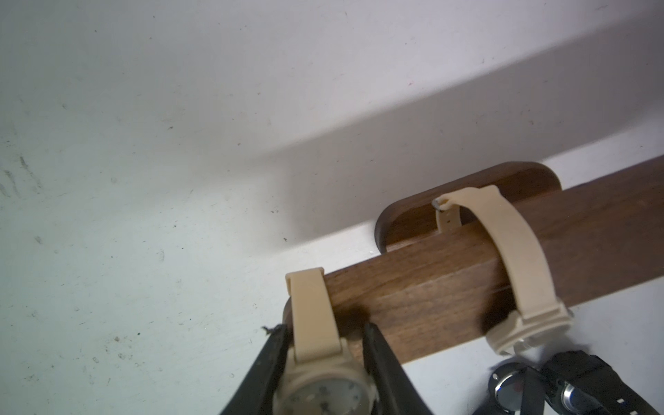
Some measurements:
Q1. So how far away from us is the point at column 410, row 284 in this picture? Reply in plain English.
A1. Looks like 93 millimeters.

Q2. depth of the point at column 199, row 134
Reply in plain English.
A2. Roughly 162 millimeters.

Q3. How far off is the point at column 130, row 243 from whoever took this picture? Reply in plain English.
A3. Roughly 175 millimeters from the viewpoint.

Q4. I'd like to know the distance between the point at column 264, row 162 and the point at column 255, row 111. Reply in plain English.
A4. About 33 millimeters, straight-line.

Q5. The point at column 528, row 66 is how far from the camera? Reply in plain English.
A5. Looks like 157 millimeters.

Q6. Guess how far the point at column 264, row 162 is from the lens. Reply in plain English.
A6. About 166 millimeters from the camera.

Q7. Work out how far the point at column 130, row 243 is from the point at column 353, row 131. Reply in plain English.
A7. I'd say 183 millimeters.

Q8. In this picture, how far from the camera is the point at column 255, row 111? Reply in plain English.
A8. 160 millimeters, roughly.

